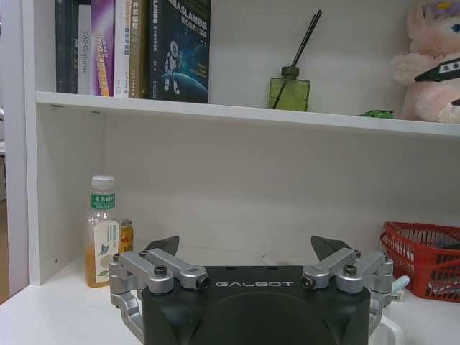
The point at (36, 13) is 46.4 centimeters above the work surface.
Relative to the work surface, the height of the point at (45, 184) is 18.4 centimeters.
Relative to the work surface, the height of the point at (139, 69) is 39.8 centimeters.
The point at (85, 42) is 44.5 centimeters above the work surface.
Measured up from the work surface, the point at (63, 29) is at 45.9 centimeters.
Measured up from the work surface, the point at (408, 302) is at 0.0 centimeters.
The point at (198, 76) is 41.8 centimeters above the work surface.
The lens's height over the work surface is 29.9 centimeters.
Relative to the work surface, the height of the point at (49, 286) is 0.0 centimeters.
